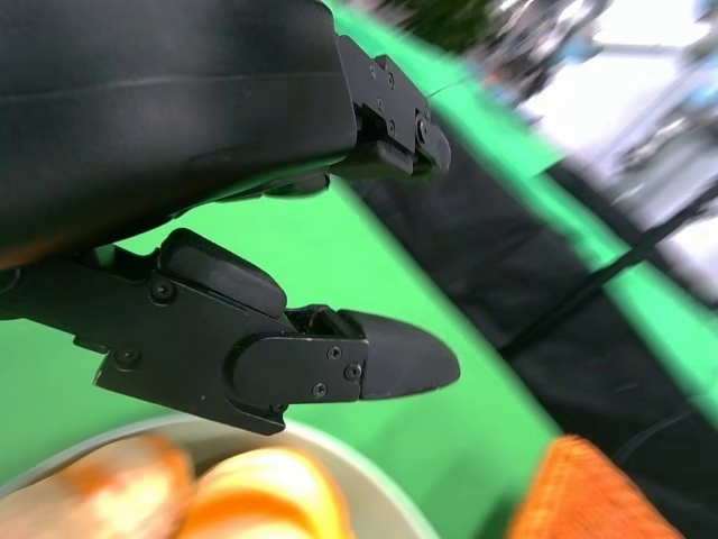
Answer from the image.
How far is the point at [603, 144] from me, looking through this camera? 155.7 centimeters
Which of the two, the point at [81, 419] or the point at [682, 18], is further from the camera? The point at [682, 18]
How far into the scene is the point at [286, 238], counting from the camera? 43.9 centimeters
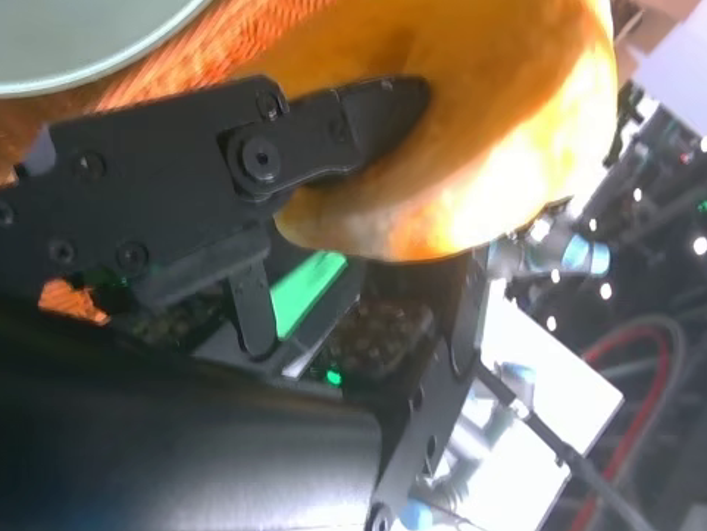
How far is the point at [318, 290] from me, looking through this camera? 110.5 centimeters
Which of the two, the point at [557, 366] or the point at [698, 475], is further from the camera? The point at [698, 475]
How far into the scene is the point at [679, 80], counting from the camera? 231.3 centimeters
